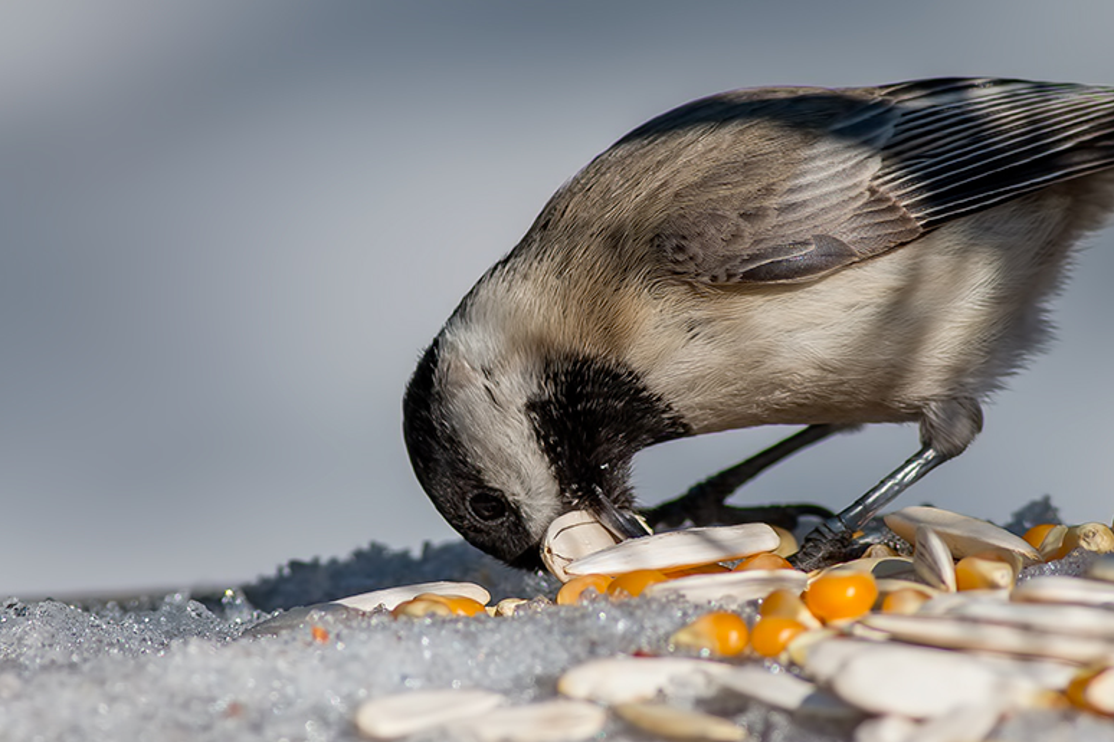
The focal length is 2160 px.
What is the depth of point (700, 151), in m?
0.25
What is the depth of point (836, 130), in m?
0.25
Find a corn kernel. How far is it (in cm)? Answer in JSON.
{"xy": [436, 606], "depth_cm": 20.5}
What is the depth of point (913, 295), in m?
0.24
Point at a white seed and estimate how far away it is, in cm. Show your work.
Pixel: (680, 550)
Edges: (566, 567), (777, 537)
Size in pixels = sqrt((777 - 566)^2 + (567 - 537)^2) = 213 px
Actual size: about 2.2 cm
Depth = focal length * actual size / size in pixels = 2160 * 2.2 / 213 = 22.3 cm
